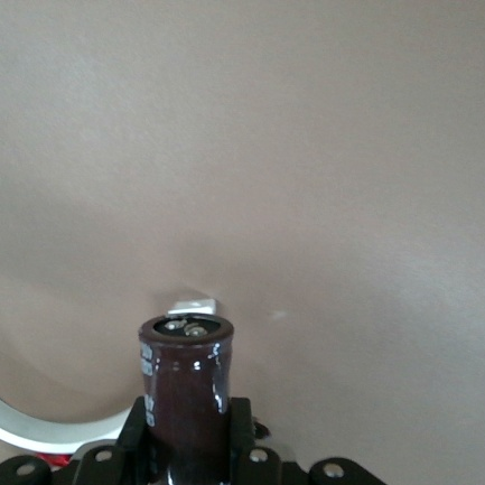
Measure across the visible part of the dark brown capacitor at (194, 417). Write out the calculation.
True size ≈ 2.6 cm
Edges: (146, 416), (229, 418)
Apparent size = sqrt((229 - 146)^2 + (418 - 416)^2) = 83 px
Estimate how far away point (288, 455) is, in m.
0.285
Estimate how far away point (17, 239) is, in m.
0.277
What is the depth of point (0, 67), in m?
0.259
